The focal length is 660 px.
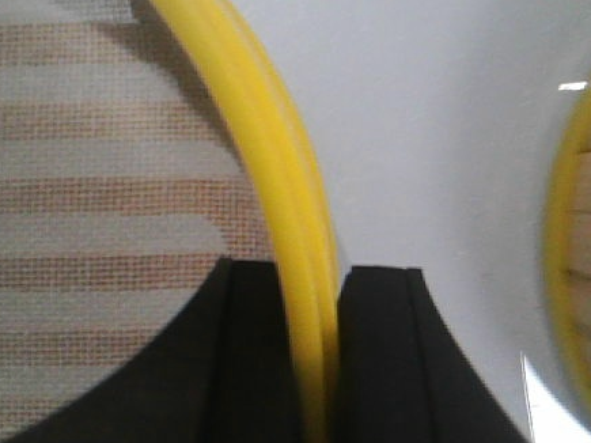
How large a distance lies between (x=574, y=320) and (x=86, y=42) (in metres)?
0.166

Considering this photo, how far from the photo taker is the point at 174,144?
0.631 ft

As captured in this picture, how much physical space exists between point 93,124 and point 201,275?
0.054 m

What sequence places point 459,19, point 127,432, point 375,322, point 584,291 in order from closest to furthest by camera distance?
1. point 127,432
2. point 375,322
3. point 584,291
4. point 459,19

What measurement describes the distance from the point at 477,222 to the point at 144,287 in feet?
0.348

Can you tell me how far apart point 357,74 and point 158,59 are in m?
0.064

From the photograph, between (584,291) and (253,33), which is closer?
(584,291)

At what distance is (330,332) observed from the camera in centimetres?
9.9

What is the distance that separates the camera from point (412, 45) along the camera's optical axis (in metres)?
0.213

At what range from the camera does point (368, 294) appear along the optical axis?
4.18 inches

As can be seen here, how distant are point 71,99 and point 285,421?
0.473ft

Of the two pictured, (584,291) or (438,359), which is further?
(584,291)

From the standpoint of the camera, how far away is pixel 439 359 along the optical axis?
9.1cm

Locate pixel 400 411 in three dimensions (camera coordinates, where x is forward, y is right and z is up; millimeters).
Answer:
(81, 12, -22)

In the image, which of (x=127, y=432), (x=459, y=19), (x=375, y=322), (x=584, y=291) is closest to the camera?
(x=127, y=432)

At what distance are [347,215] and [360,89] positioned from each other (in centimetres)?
4.2

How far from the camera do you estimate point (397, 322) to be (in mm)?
99

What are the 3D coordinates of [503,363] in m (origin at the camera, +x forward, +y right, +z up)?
(0.219, 0.067, -0.046)

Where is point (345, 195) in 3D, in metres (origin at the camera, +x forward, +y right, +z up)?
(0.216, 0.016, 0.009)

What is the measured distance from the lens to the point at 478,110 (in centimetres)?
21.4

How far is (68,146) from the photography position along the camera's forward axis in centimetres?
19.6

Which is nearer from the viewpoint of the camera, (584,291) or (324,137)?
(584,291)

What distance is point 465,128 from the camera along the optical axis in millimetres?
215
